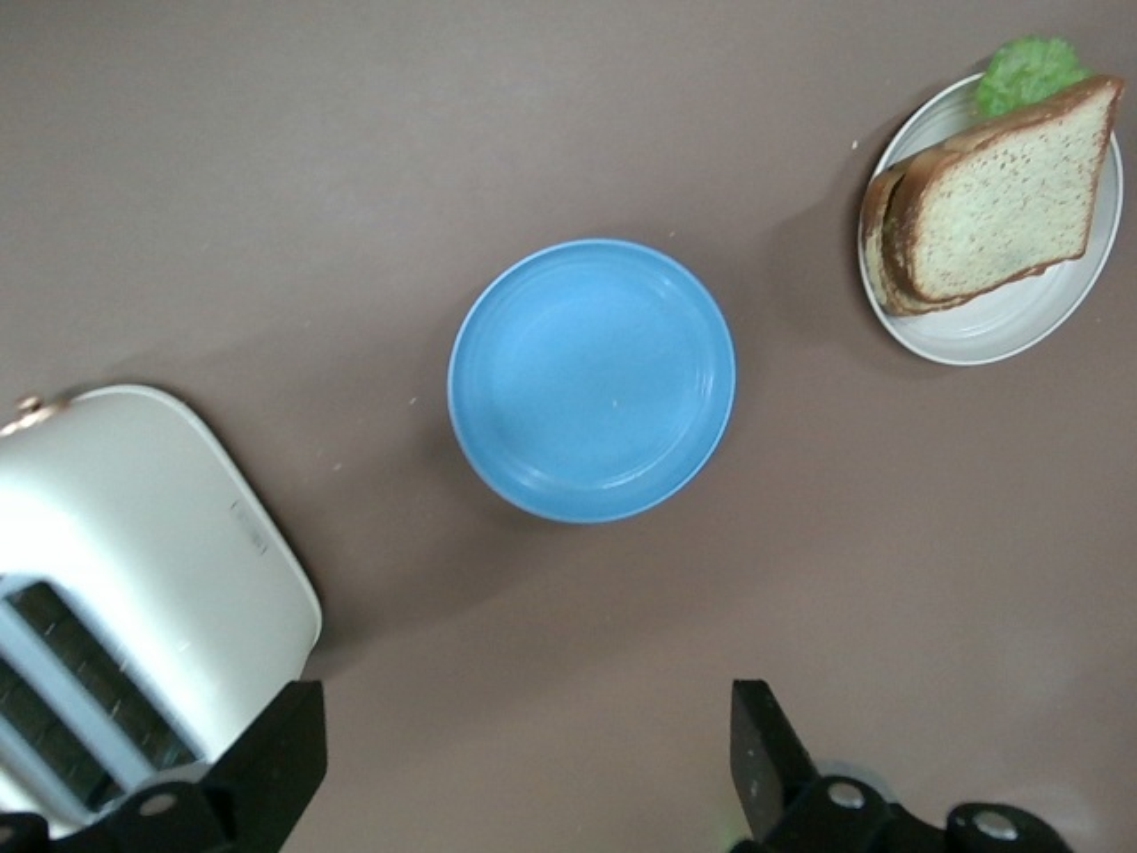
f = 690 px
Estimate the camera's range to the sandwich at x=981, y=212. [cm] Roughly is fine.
42
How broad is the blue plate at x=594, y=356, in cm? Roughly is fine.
20
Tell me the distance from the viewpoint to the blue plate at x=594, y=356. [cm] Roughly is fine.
48
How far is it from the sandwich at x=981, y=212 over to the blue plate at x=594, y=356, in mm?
259
